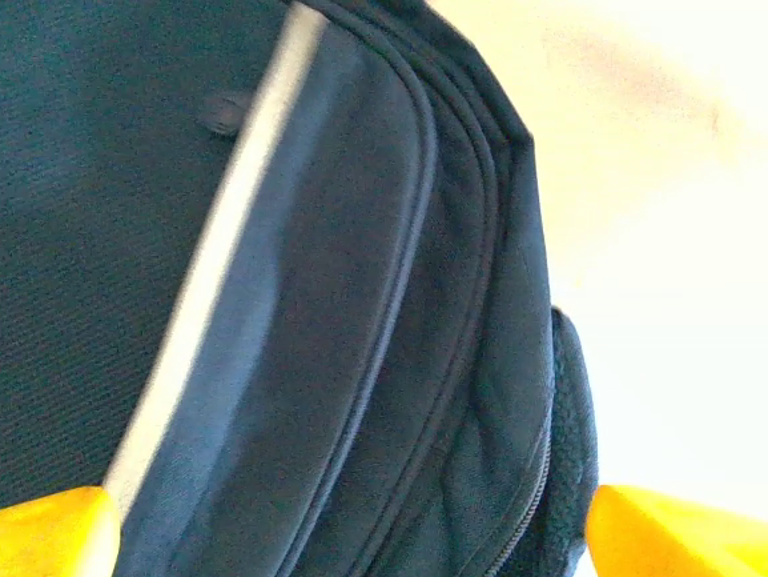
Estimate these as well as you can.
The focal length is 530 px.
Suppose the bag @ (233,229) gets nudged to the right in the picture; would it end up more centred? Format: JSON
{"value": "yes"}
Relative to the bag @ (233,229), is the camera's pointing error a rightward one? Format: JSON
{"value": "yes"}
